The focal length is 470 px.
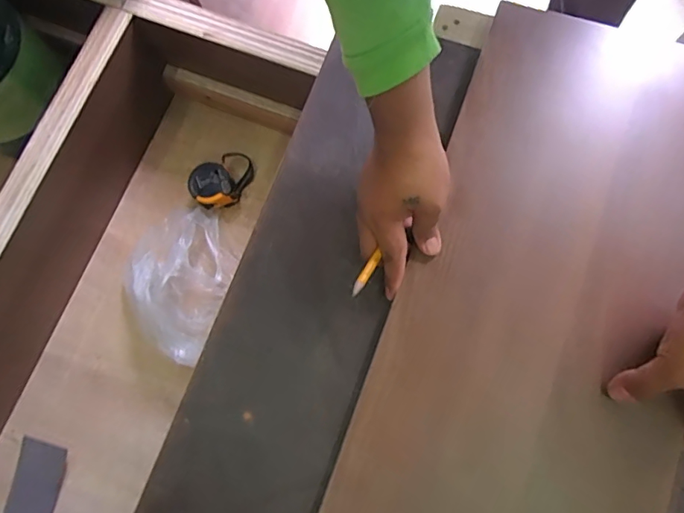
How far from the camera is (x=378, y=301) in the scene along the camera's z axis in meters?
0.47

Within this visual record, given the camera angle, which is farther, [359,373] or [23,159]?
[23,159]

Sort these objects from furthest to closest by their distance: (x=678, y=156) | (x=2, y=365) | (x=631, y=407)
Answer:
(x=2, y=365), (x=678, y=156), (x=631, y=407)

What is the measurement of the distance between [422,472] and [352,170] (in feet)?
0.96

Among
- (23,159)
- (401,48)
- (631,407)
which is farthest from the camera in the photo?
(23,159)

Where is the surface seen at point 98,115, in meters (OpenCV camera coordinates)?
(-0.296, -0.171, 0.576)

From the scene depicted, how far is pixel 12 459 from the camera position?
1.987 ft

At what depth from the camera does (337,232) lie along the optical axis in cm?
48.3

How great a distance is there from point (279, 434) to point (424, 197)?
257 millimetres

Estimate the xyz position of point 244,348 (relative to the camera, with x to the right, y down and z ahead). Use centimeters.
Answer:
(-9.6, 9.0, 46.5)

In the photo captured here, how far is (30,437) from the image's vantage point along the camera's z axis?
60.4 centimetres

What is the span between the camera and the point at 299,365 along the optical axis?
0.46m

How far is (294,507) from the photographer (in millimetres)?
434

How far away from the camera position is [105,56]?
0.56 m

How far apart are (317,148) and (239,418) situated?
28.3 cm

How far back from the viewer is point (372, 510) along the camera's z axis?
40.1 cm

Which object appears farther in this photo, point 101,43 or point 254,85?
point 254,85

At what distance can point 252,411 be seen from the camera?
45.3 centimetres

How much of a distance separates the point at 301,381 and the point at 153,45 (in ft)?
1.58

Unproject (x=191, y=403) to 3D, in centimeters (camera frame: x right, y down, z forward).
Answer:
(-14.6, 14.2, 45.8)

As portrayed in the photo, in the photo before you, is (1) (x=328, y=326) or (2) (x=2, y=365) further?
(2) (x=2, y=365)

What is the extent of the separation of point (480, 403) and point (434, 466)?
0.07 meters

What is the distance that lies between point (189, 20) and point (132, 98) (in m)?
0.13
